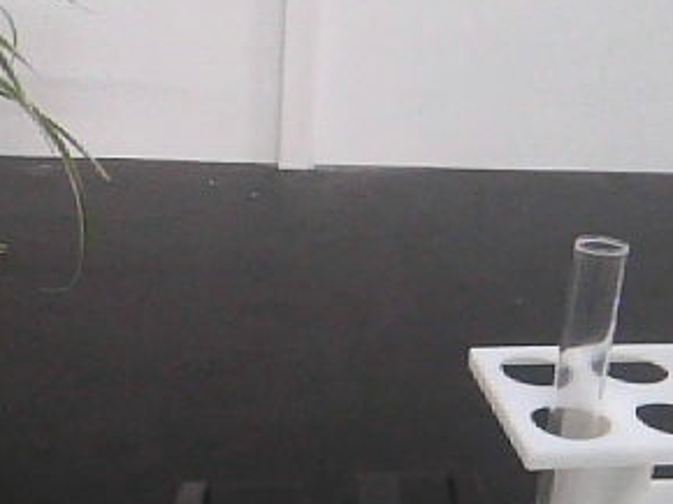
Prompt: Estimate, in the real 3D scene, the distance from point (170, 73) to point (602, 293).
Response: Around 61.2 cm.

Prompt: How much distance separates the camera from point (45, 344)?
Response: About 58.1 cm from the camera.

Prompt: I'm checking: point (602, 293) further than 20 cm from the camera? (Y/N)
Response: Y

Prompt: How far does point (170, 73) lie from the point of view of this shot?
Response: The depth is 88.7 cm.

